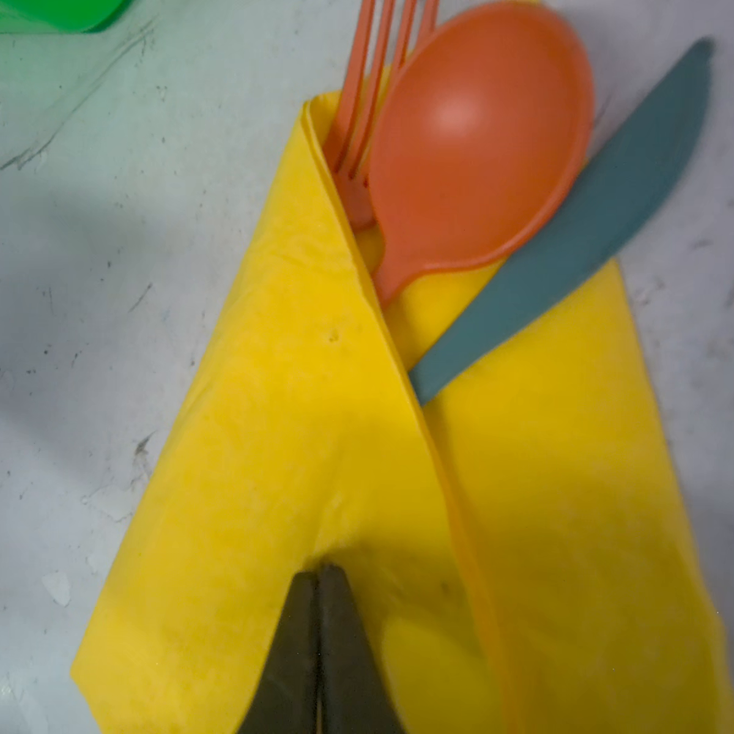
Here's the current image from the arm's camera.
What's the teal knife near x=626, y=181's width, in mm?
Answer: ~12 mm
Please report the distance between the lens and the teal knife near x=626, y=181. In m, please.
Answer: ~0.072 m
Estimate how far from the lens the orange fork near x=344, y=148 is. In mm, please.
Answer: ~98 mm
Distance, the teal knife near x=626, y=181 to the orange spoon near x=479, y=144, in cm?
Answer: ~2.6 cm
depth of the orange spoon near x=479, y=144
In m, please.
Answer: ~0.077 m
